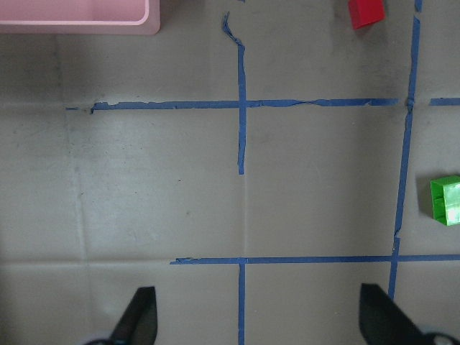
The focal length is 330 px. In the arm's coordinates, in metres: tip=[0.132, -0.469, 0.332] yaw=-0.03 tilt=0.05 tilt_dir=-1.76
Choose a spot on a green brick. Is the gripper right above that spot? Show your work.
Green brick: pixel (446, 187)
Going straight down, the gripper lands at: (242, 178)
Gap right in the picture ≈ 0.287 m
Gap up in the picture ≈ -0.012 m
Picture right, in the arm's axes = (cos(yaw), sin(yaw)) = (cos(-0.03), sin(-0.03)) = (1.000, -0.030)
Picture up, in the arm's axes = (-sin(yaw), cos(yaw)) = (0.030, 1.000)
Move = gap right × picture right + gap up × picture up = 0.287 × (1.000, -0.030) + (-0.012) × (0.030, 1.000) = (0.287, -0.021) m
New position = tip + move = (0.132, -0.469) + (0.287, -0.021) = (0.419, -0.490) m
Length of the move = √(0.287² + (-0.021)²) = 0.288 m
Lined up (within 0.02 m)? 0.288 ≥ 0.02, so no
